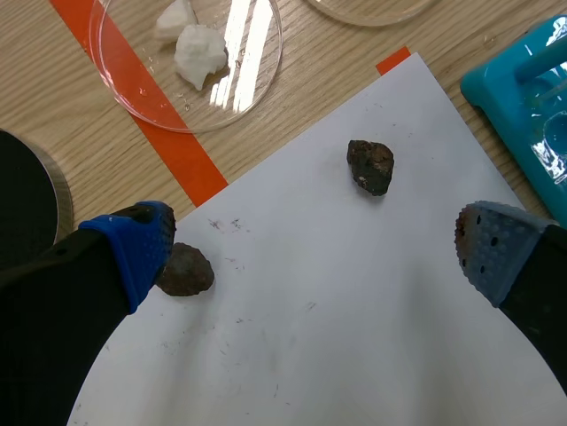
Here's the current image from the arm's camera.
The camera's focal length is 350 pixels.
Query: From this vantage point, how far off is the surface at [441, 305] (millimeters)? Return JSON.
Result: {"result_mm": 177}
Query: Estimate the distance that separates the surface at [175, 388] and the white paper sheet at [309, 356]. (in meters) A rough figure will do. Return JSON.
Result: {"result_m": 0.07}
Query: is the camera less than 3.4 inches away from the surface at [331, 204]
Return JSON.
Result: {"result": false}
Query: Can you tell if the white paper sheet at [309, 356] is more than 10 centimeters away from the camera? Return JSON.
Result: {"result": true}
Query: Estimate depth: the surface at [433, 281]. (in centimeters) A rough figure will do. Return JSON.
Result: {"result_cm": 18}
